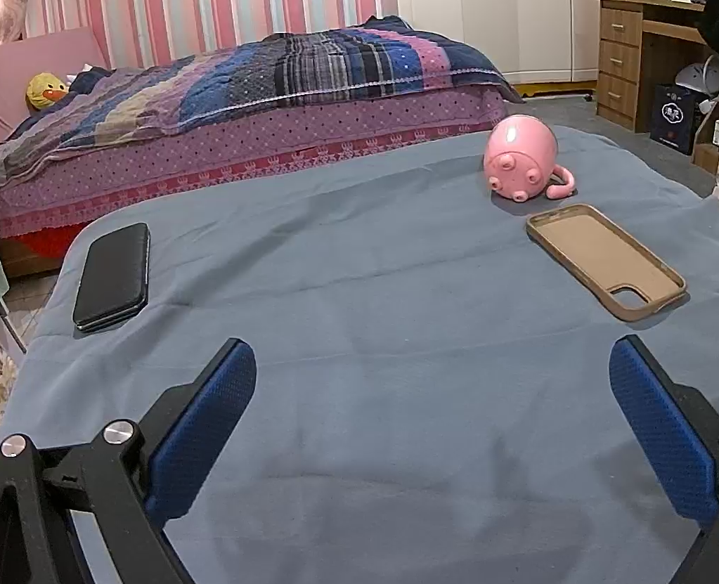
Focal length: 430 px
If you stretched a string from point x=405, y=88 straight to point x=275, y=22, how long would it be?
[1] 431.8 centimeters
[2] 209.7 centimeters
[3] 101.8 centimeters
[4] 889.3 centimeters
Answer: 2
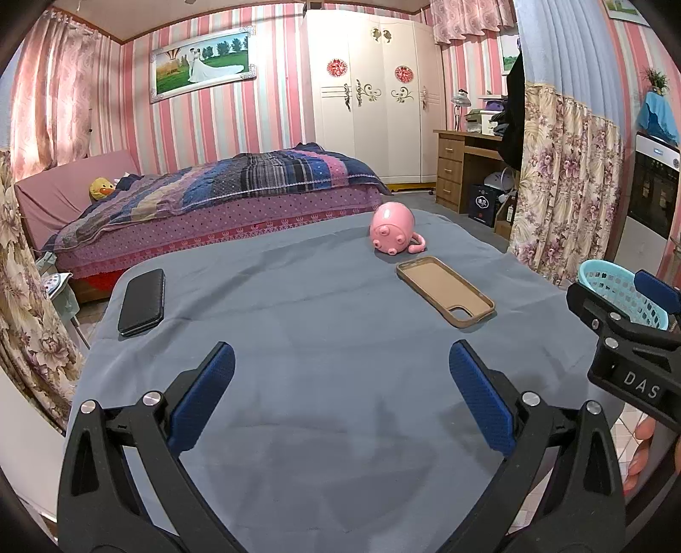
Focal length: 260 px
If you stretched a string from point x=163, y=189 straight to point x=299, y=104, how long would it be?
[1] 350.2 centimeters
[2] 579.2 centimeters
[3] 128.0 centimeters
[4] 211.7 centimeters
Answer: 4
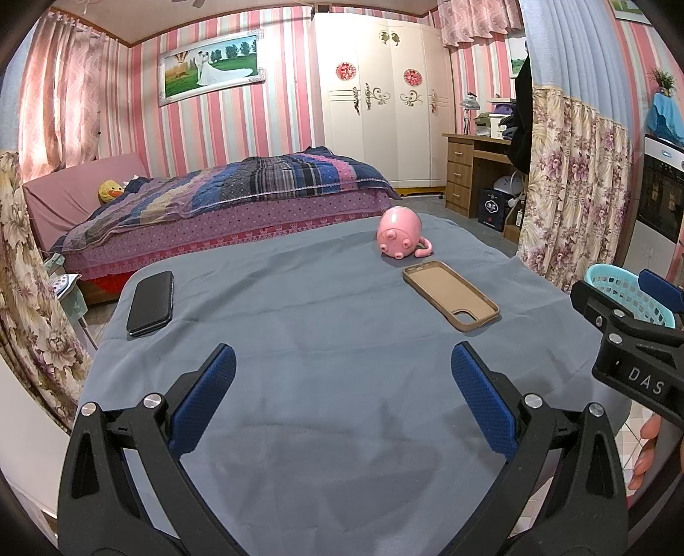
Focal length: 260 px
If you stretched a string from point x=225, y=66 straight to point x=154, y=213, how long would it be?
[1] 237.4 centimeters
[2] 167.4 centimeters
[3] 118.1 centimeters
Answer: 1
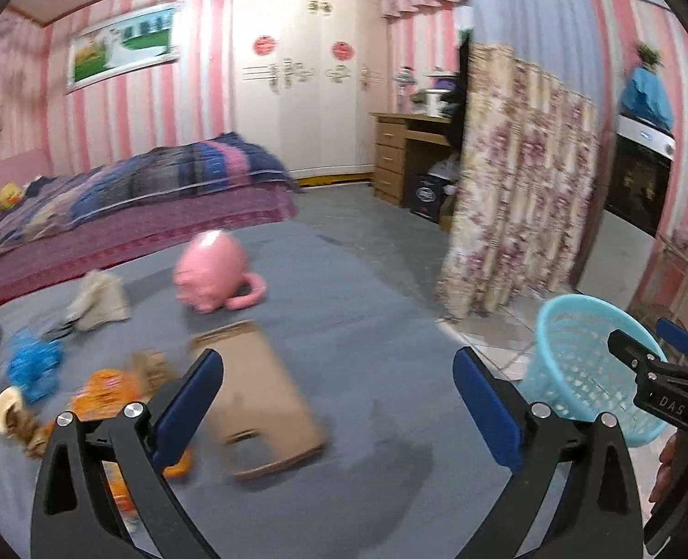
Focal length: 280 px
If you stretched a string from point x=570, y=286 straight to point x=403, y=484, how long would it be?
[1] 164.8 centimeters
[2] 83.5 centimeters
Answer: 1
